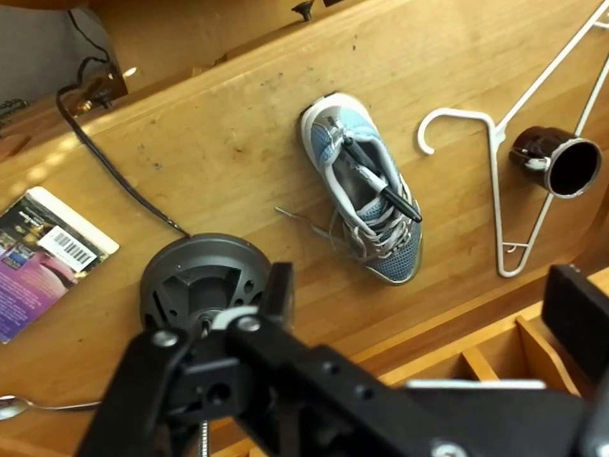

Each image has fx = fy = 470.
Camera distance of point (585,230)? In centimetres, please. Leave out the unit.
70.1

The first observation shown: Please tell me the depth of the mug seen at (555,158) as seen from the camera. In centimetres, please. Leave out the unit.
52.7

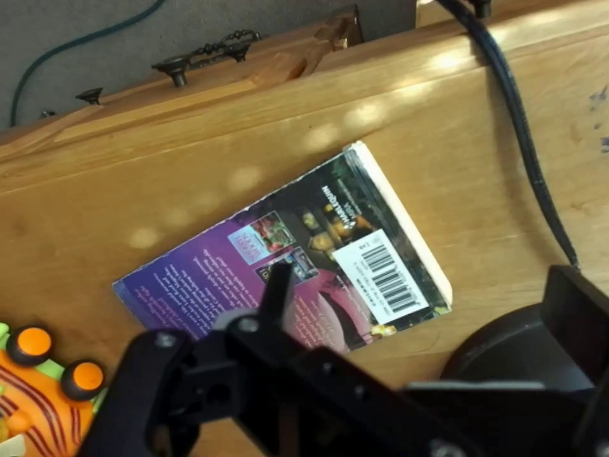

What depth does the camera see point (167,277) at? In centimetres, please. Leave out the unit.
27.0

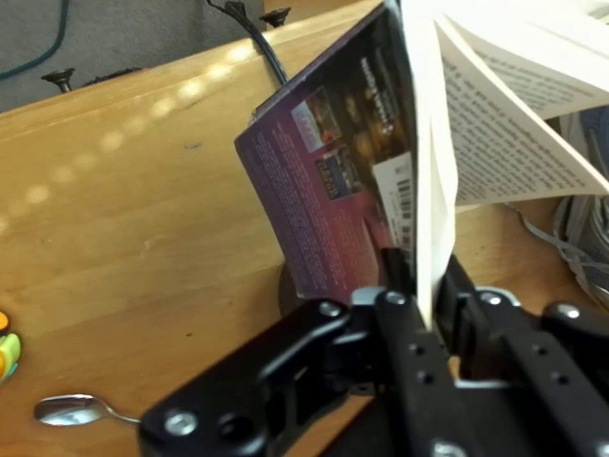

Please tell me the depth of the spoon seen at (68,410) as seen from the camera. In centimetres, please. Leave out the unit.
47.2

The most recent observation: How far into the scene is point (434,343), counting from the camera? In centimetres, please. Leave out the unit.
9.9

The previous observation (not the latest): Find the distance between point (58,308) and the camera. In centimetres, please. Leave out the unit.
33.5

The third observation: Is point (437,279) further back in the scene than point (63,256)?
no

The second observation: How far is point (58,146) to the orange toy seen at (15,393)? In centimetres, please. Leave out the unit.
16.7

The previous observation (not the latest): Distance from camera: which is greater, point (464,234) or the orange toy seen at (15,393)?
orange toy seen at (15,393)

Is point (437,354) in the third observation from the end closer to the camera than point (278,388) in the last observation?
no

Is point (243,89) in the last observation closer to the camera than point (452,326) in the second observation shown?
no

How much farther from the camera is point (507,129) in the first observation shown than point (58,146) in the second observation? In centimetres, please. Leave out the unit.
30.1

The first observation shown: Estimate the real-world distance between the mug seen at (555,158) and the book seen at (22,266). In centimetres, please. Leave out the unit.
61.0

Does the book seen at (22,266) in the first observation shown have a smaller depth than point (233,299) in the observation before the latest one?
no

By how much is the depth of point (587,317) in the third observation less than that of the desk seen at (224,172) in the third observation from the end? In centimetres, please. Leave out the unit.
43.7

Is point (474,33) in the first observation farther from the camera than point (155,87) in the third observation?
yes

